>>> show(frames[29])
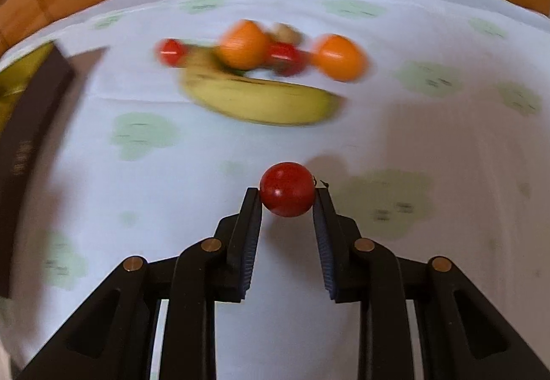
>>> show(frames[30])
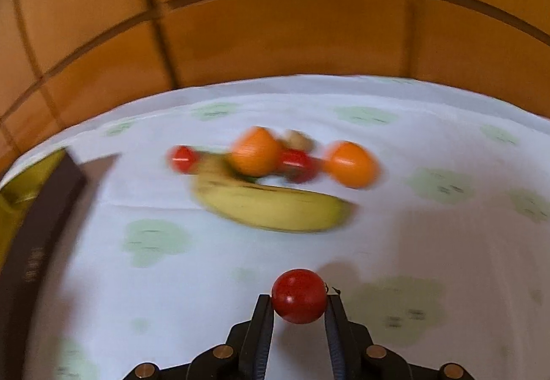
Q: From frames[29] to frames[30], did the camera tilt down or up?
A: Up
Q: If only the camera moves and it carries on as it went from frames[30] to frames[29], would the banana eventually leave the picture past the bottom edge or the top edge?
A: The top edge
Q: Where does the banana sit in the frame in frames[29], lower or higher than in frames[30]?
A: Higher
